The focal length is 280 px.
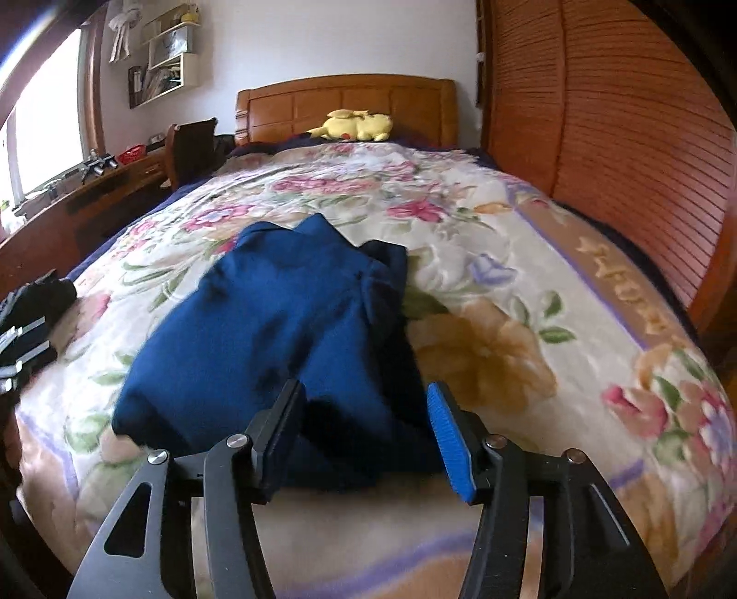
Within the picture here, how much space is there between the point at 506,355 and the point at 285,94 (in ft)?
6.01

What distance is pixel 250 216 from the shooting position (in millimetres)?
602

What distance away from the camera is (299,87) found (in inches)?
50.09

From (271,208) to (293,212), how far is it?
0.09m

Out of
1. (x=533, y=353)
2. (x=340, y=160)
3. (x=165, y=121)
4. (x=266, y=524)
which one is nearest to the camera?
(x=266, y=524)

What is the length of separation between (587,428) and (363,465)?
0.20m

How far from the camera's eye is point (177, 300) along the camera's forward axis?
357mm

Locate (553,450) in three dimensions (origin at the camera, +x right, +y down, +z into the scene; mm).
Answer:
(154, 112, 175)

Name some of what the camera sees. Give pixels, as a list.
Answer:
- desk [92,184]

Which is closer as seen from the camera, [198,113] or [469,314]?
[469,314]

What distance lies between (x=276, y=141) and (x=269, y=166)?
1.671ft

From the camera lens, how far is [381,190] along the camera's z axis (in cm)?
71.4

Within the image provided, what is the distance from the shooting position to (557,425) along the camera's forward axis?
0.19m

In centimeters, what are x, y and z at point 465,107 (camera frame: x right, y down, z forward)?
(62.4, -128.7, 133.6)

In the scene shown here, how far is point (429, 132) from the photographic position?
4.580 feet

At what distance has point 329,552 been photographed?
0.440 feet

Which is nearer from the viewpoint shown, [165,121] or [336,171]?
[336,171]

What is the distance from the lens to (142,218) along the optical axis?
29.26 inches
